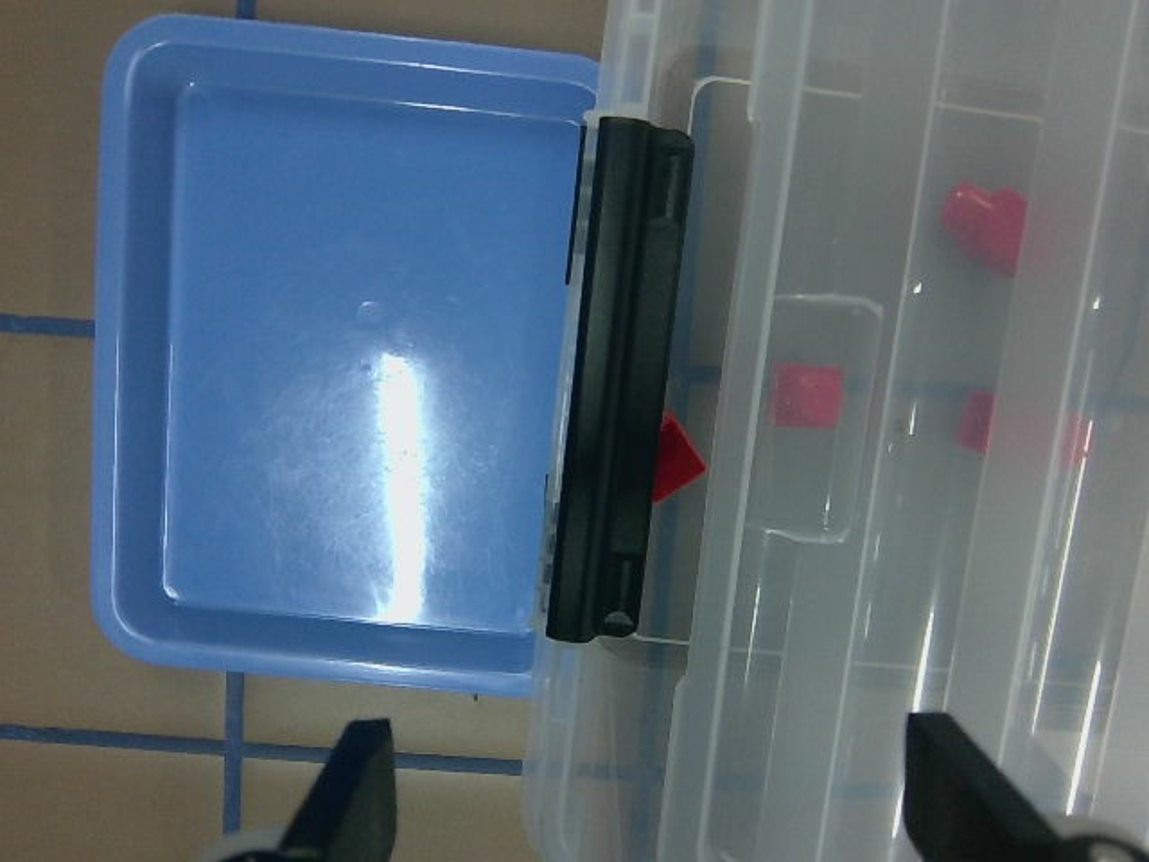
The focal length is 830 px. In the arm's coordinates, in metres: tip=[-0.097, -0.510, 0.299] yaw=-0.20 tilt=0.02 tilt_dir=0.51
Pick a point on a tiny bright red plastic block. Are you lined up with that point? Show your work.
Tiny bright red plastic block: at (984, 223)
Spot straight below the gripper: (612, 564)
Gap right in the image ≈ 0.204 m
Gap up in the image ≈ 0.136 m
Image right, in the arm's axes = (cos(yaw), sin(yaw)) = (cos(-0.20), sin(-0.20)) = (0.980, -0.199)
Image up, in the arm's axes = (-sin(yaw), cos(yaw)) = (0.199, 0.980)
Move = gap right * image right + gap up * image up = 0.204 * (0.980, -0.199) + 0.136 * (0.199, 0.980) = (0.227, 0.093) m
Goal = tip + move = (-0.097, -0.510) + (0.227, 0.093) = (0.130, -0.417) m
Length of the move = sqrt(0.227^2 + 0.093^2) = 0.245 m
Lined up (within 0.02 m)? 0.245 >= 0.02, so no
